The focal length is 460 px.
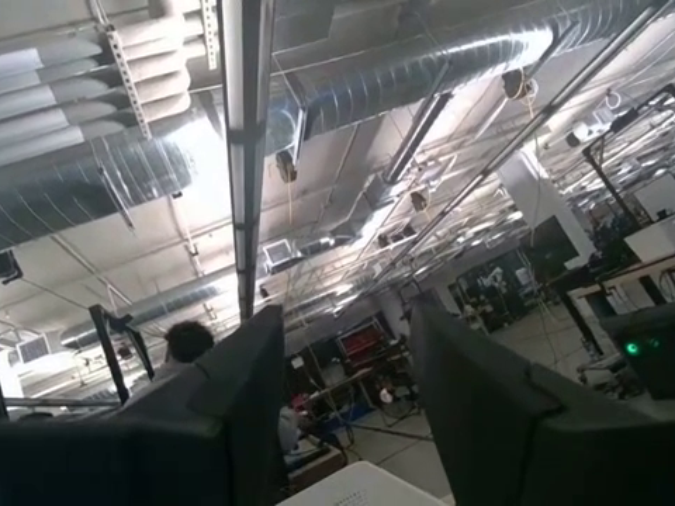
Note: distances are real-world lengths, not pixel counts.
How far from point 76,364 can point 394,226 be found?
12.964ft

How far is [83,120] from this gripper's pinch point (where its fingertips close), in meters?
2.560

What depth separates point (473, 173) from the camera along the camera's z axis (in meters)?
5.526

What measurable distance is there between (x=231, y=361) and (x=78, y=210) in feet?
9.048

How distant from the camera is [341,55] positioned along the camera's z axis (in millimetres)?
2971

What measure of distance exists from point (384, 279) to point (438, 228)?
91.6cm

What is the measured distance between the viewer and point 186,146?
2.545 metres

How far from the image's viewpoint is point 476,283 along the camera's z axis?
554.3 cm

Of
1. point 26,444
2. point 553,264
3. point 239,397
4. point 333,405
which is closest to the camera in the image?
point 26,444

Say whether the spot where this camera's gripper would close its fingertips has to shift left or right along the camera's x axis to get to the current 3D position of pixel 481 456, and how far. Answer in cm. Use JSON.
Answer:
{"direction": "right", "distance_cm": 2.1}

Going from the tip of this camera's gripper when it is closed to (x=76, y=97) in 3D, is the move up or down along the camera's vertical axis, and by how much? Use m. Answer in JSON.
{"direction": "up", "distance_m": 0.756}

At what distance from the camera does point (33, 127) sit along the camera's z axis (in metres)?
2.091

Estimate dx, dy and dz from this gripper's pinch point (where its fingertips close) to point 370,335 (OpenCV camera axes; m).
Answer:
(0.398, 1.004, 5.607)

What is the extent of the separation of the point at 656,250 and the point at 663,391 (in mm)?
1011

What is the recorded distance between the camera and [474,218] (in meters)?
5.734

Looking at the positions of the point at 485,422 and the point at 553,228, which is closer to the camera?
the point at 485,422

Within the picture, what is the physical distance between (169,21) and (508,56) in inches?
93.09

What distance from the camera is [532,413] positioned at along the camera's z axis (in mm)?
63

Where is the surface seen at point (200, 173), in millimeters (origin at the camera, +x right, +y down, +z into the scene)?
(-834, -483, 2715)

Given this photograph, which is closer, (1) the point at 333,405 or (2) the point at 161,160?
(2) the point at 161,160

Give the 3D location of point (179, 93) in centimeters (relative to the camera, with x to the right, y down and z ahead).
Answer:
(-84.6, -85.3, 237.3)

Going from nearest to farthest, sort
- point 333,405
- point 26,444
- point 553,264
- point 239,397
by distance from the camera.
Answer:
1. point 26,444
2. point 239,397
3. point 553,264
4. point 333,405

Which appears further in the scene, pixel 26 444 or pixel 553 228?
pixel 553 228

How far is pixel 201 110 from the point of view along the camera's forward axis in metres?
2.577

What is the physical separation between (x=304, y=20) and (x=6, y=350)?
4.140m

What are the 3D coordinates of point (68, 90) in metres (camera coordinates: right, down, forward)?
(-1.253, -0.756, 2.028)

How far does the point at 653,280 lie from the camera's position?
3701 millimetres
